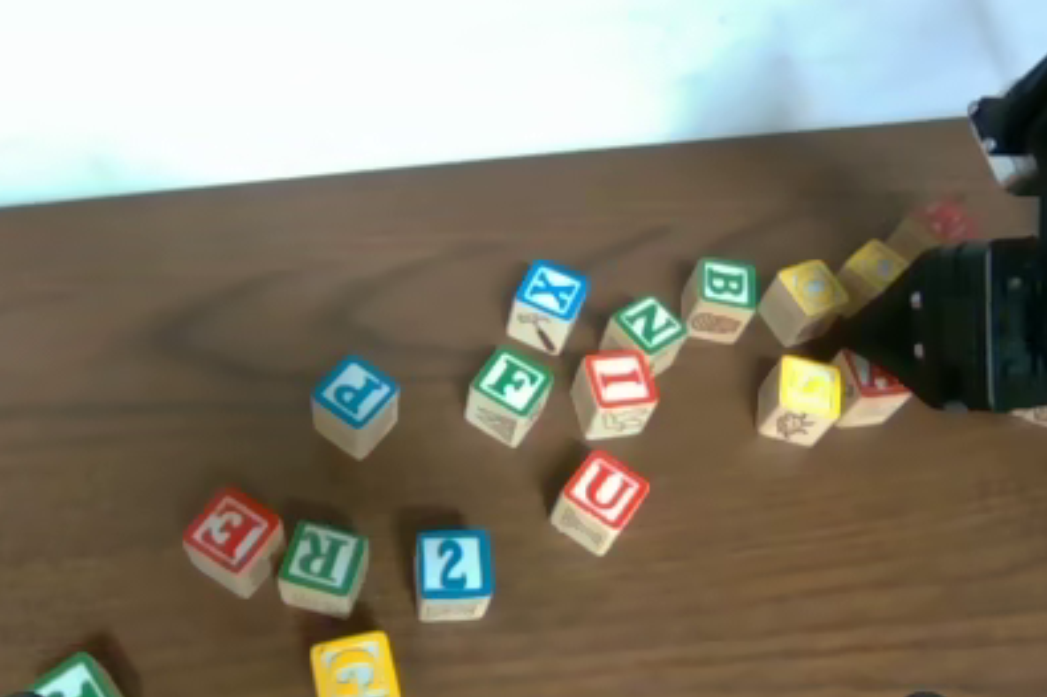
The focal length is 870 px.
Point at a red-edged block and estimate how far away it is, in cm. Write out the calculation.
Pixel: (231, 541)
Endpoints: (211, 577), (259, 504)
Size in pixels = √((259 - 211)² + (577 - 504)²) = 87 px
Actual size ≈ 3.5 cm
Depth = focal length × actual size / size in pixels = 870 × 3.5 / 87 = 35.0 cm
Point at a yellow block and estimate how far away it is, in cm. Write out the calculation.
Pixel: (356, 677)
Endpoints: (315, 691), (393, 673)
Size in pixels = √((393 - 315)² + (691 - 673)²) = 80 px
Actual size ≈ 3.0 cm
Depth = focal length × actual size / size in pixels = 870 × 3.0 / 80 = 32.6 cm
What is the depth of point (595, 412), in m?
0.402
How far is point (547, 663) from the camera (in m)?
0.370
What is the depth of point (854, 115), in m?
0.552
